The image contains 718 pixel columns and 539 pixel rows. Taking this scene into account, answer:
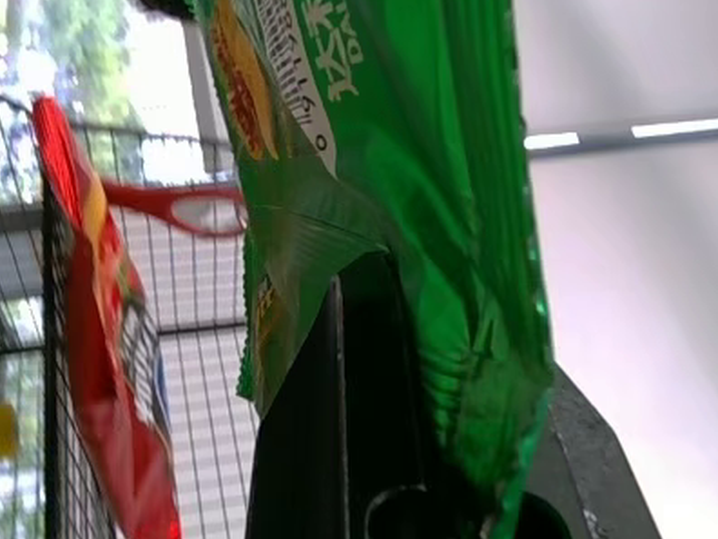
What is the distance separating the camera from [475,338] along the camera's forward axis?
66 millimetres

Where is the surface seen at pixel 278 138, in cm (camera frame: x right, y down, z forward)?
(-1.4, -2.3, 12.1)

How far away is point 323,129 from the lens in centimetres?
10.0

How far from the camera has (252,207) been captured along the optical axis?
14.8 centimetres

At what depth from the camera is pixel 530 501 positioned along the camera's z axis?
65mm

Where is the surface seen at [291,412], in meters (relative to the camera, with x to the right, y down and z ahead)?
(-0.007, 0.014, 0.068)

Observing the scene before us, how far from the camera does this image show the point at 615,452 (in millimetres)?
70

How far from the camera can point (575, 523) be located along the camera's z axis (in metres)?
0.064

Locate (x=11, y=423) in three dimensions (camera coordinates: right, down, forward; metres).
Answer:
(-0.180, 0.081, 0.353)

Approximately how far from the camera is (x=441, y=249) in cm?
6.9

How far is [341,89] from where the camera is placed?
89mm

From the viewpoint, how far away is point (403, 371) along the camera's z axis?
6.8 cm
